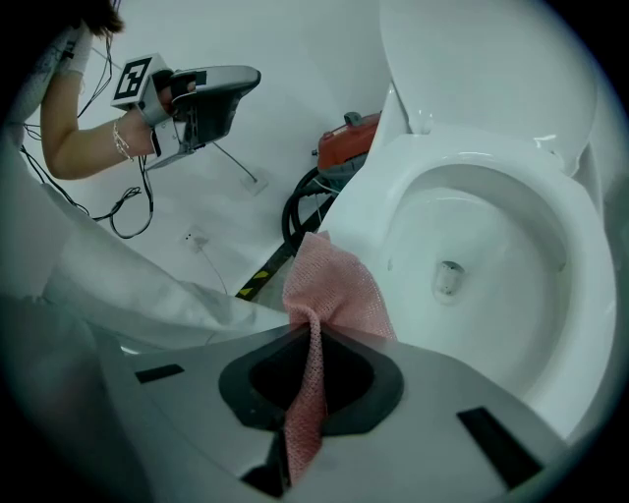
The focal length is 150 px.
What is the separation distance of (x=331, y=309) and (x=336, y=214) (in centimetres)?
11.0

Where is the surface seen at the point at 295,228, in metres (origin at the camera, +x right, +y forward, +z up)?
(-0.090, 0.662, 0.101)

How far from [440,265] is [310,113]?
2.590 feet

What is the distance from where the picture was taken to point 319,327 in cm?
9.9

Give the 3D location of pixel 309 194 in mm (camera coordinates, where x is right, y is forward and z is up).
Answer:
(-25, 597, 238)

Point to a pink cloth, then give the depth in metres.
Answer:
(338,290), 0.117 metres

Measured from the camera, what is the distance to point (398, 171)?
173 millimetres

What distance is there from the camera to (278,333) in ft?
0.290

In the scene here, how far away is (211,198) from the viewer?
0.466 meters

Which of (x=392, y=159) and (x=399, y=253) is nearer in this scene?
(x=392, y=159)

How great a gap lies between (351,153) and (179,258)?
28.37 inches

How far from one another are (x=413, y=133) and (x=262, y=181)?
1.753 feet

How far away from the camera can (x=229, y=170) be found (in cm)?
46.5

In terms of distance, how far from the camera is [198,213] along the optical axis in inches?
17.87

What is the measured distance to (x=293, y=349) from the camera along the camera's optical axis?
7.9cm

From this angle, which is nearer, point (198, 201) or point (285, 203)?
point (198, 201)

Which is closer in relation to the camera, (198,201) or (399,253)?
(399,253)

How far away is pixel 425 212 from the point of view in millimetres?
236
